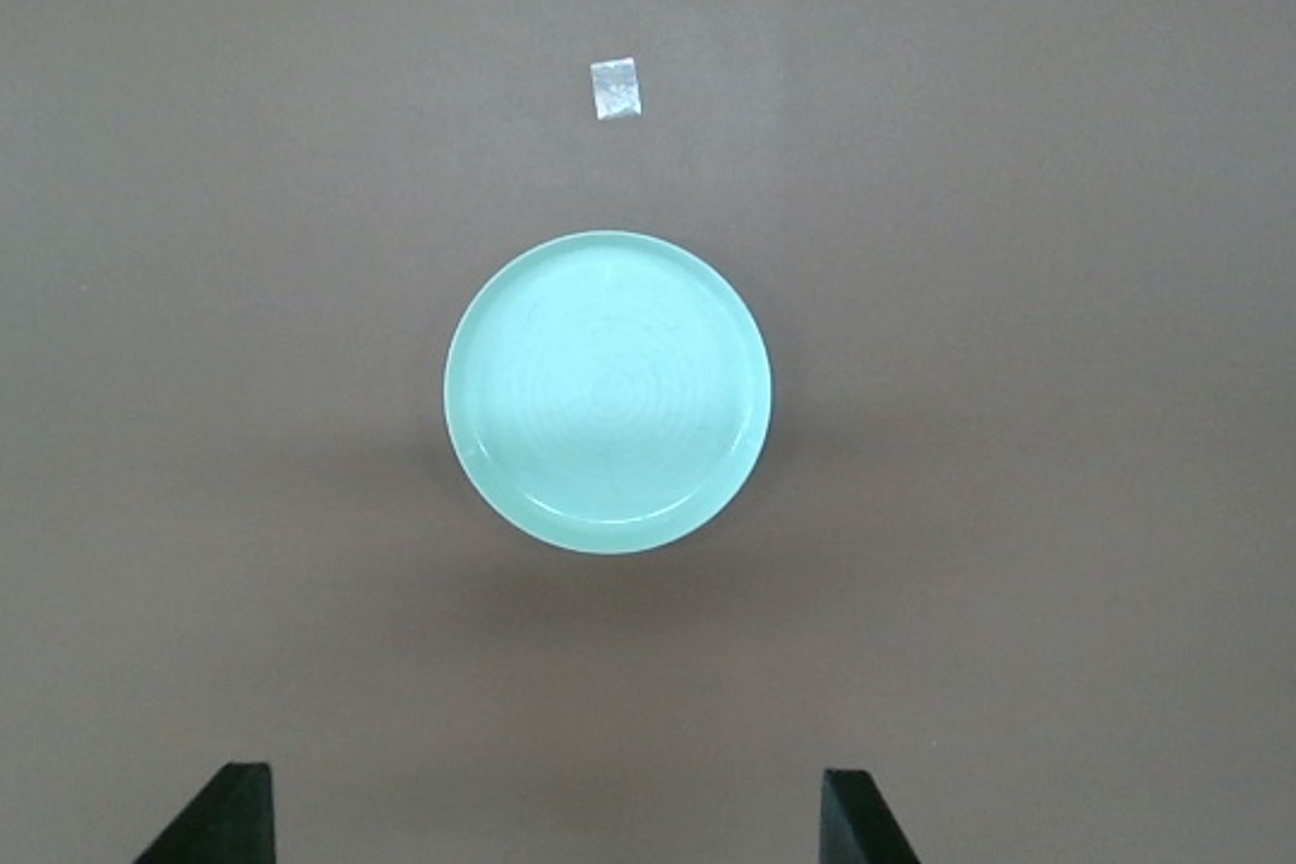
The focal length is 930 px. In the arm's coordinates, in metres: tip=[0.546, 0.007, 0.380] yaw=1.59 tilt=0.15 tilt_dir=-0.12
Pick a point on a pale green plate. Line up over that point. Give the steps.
Pale green plate: pixel (610, 380)
Spot straight below the gripper: (605, 390)
Error right in the picture ≈ 0.003 m
Error up in the picture ≈ 0.006 m
Picture right, in the arm's axes = (cos(yaw), sin(yaw)) = (cos(1.59), sin(1.59)) = (-0.019, 1.000)
Picture up, in the arm's axes = (-sin(yaw), cos(yaw)) = (-1.000, -0.019)
Move = error right * picture right + error up * picture up = 0.003 * (-0.019, 1.000) + 0.006 * (-1.000, -0.019) = (-0.006, 0.003) m
New position = tip + move = (0.546, 0.007) + (-0.006, 0.003) = (0.540, 0.010) m
Distance to move = sqrt((-0.006)^2 + 0.003^2) = 0.007 m
Lined up already (within 0.02 m)? 0.007 < 0.02, so yes
